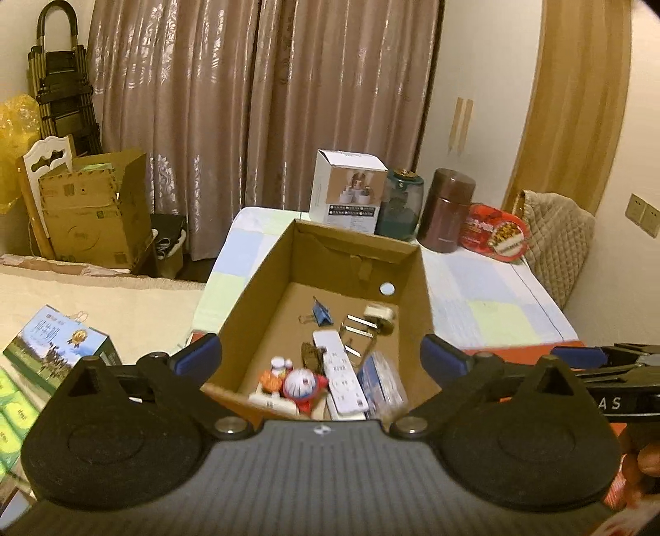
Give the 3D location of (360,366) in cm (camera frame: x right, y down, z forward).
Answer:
(5.5, 14.9, 41.6)

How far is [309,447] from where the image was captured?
0.053 m

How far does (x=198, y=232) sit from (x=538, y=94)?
5.801 ft

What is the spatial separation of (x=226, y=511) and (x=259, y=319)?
0.375m

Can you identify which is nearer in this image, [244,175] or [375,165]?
[375,165]

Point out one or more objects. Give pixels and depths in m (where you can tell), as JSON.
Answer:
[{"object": "tape roll", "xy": [382, 316], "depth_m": 0.462}, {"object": "blue packet", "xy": [382, 379], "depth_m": 0.341}, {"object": "open cardboard box", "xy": [413, 289]}, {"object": "white remote", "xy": [342, 379], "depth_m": 0.372}, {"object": "blue binder clip", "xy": [322, 316], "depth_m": 0.482}]

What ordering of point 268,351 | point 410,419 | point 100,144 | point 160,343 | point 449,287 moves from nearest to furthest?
point 410,419, point 268,351, point 449,287, point 160,343, point 100,144

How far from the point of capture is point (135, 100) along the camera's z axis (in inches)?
49.66

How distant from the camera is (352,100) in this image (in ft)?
4.508

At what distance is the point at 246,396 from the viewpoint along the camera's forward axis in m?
0.352

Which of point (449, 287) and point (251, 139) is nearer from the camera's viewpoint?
point (449, 287)

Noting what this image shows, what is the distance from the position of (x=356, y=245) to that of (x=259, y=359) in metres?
0.233

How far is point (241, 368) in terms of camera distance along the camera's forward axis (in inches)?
14.03

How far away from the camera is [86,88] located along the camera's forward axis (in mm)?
1152

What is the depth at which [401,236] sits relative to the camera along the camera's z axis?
0.740 metres

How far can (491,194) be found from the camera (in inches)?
34.64

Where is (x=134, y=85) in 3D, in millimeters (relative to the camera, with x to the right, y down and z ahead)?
(-1001, -938, 1220)

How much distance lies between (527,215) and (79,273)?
4.927ft
